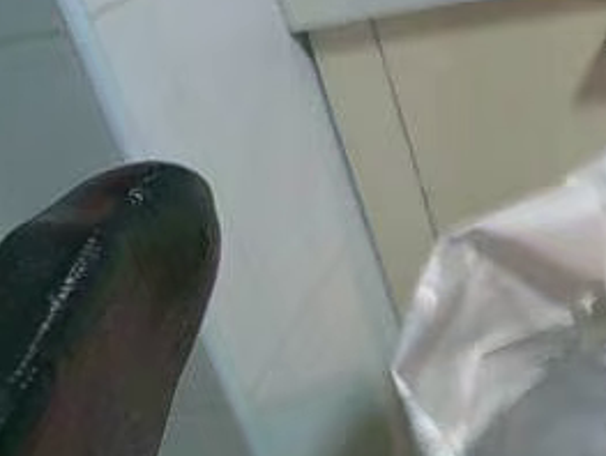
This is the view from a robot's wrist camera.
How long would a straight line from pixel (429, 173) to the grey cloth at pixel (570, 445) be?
It's about 27.5 cm.
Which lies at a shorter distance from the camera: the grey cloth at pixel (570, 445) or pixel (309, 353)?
Going with the grey cloth at pixel (570, 445).
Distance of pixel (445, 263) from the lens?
53.9 cm from the camera.
